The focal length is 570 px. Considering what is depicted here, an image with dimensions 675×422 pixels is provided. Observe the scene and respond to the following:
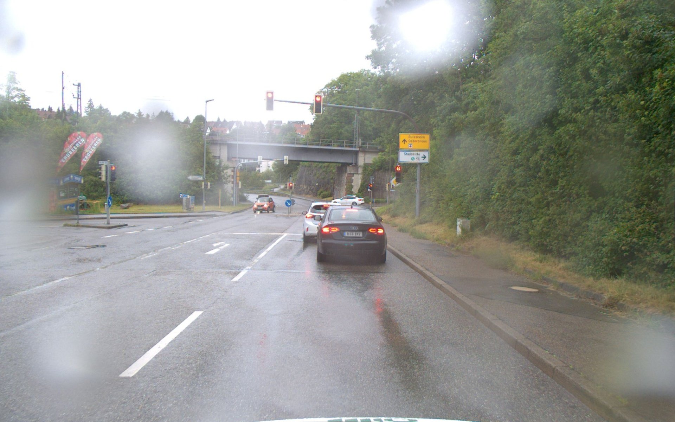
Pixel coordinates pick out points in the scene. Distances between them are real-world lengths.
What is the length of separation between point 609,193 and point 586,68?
280 cm

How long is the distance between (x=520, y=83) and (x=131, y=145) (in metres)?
65.1

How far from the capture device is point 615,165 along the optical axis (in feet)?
35.0

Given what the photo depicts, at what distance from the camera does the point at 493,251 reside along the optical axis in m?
14.3

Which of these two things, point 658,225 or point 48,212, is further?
point 48,212

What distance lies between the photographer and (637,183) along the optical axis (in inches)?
392

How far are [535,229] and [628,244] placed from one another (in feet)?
13.3

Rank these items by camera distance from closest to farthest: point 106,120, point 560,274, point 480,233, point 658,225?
point 658,225 < point 560,274 < point 480,233 < point 106,120

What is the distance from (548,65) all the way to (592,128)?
7.75 feet

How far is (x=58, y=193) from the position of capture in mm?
41320

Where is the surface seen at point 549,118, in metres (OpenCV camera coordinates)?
(5.19, -2.14, 14.24)

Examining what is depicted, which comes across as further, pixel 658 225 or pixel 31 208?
pixel 31 208

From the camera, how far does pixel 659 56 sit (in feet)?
29.4

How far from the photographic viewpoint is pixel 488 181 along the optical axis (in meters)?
18.3

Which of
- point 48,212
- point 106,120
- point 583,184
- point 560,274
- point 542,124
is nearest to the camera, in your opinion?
point 560,274

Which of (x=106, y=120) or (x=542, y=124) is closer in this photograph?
(x=542, y=124)

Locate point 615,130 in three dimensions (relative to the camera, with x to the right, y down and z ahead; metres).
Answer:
(5.09, -1.37, 10.61)

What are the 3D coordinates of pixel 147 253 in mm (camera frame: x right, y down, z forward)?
(-5196, 1155, 15104)

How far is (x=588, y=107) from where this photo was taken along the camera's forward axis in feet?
38.3

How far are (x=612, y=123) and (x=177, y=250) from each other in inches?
442

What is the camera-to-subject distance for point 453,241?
64.8ft

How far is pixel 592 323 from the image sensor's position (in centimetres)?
682

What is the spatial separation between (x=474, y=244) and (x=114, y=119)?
6614 cm
